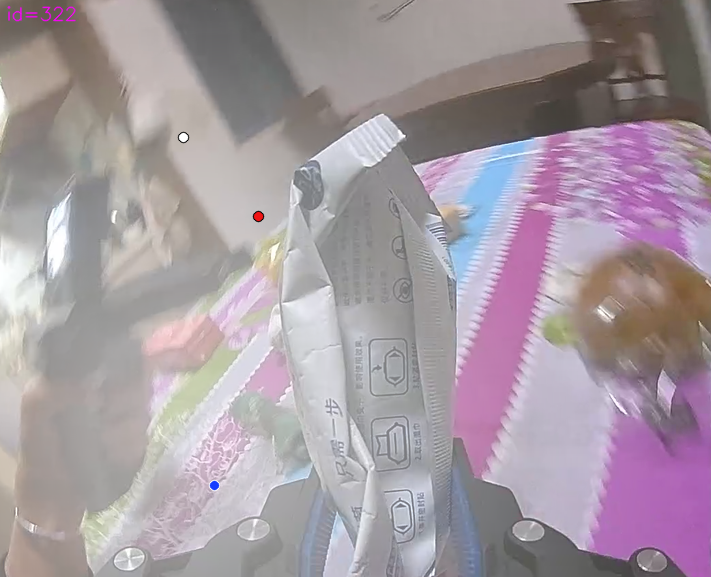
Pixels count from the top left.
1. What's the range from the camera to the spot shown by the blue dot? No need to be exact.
0.3 m
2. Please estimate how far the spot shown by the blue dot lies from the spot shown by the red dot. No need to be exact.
1.8 m
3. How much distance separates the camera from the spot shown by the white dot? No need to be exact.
1.7 m
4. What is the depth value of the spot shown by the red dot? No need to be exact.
2.0 m
